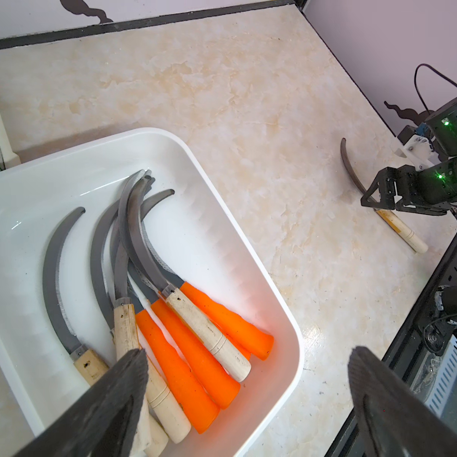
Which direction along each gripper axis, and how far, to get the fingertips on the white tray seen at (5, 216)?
25.9 centimeters left, 3.5 centimeters down, 18.4 centimeters forward
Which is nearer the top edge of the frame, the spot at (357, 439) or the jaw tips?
The jaw tips
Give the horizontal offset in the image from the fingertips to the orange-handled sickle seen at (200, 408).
5.0 centimeters left
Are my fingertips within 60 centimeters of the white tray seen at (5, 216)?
Yes
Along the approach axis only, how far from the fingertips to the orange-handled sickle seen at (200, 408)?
About 10.4 centimeters
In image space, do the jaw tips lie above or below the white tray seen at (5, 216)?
Below
